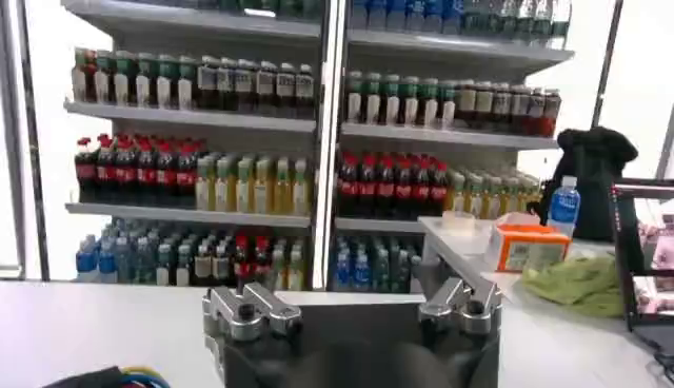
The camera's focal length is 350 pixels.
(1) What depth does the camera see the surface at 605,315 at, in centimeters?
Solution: The depth is 59.4 centimeters.
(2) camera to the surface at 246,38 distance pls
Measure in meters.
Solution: It's 1.370 meters away.
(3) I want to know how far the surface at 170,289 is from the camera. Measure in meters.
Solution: Looks like 0.567 meters.
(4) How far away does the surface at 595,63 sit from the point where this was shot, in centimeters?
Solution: It's about 179.2 centimeters away.
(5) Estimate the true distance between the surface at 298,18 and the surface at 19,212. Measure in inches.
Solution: That's roughly 72.3 inches.
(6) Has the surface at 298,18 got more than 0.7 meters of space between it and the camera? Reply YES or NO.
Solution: YES
